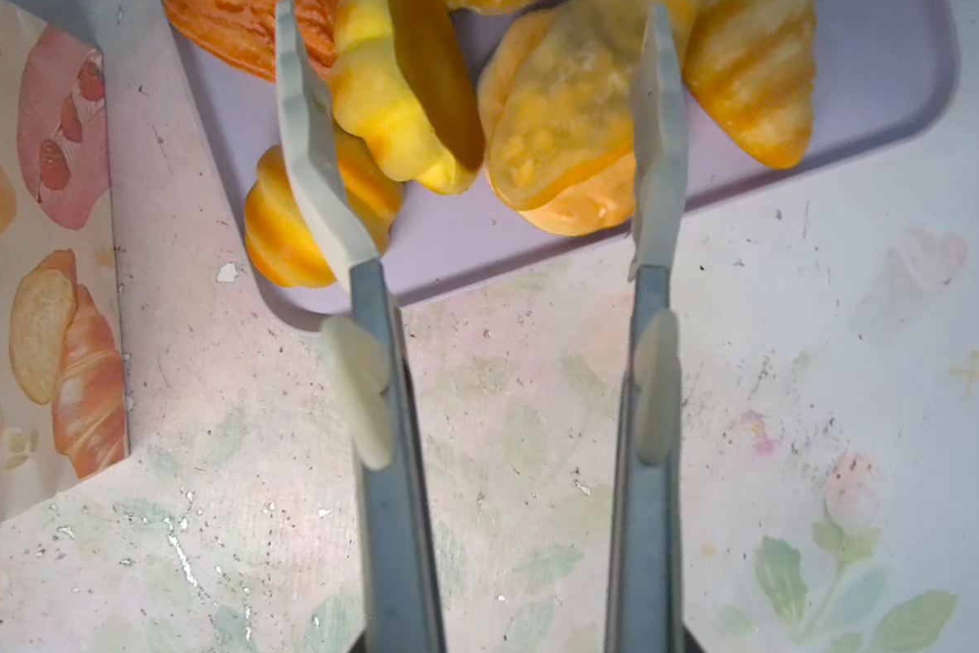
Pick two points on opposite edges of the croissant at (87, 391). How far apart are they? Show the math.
Real size ≈ 9.2 cm
Edges: (83, 285), (91, 474)
Size in pixels = sqrt((91 - 83)^2 + (474 - 285)^2) = 189 px
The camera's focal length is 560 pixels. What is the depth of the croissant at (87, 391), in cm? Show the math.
Distance from the camera = focal length * real size / size in pixels = 560 * 9.2 / 189 = 27.3 cm
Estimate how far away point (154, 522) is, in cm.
32.2
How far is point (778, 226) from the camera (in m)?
0.30
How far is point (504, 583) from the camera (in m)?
0.33
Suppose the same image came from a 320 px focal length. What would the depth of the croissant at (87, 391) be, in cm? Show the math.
Distance from the camera = focal length * real size / size in pixels = 320 * 9.2 / 189 = 15.6 cm
